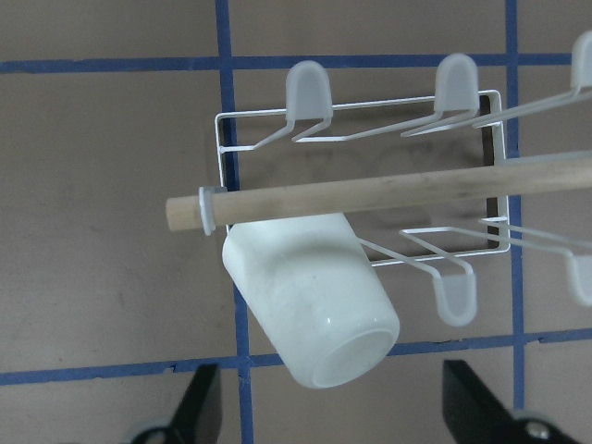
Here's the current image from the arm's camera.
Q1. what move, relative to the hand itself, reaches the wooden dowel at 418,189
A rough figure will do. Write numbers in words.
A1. right by two inches, up by three inches, forward by one inch

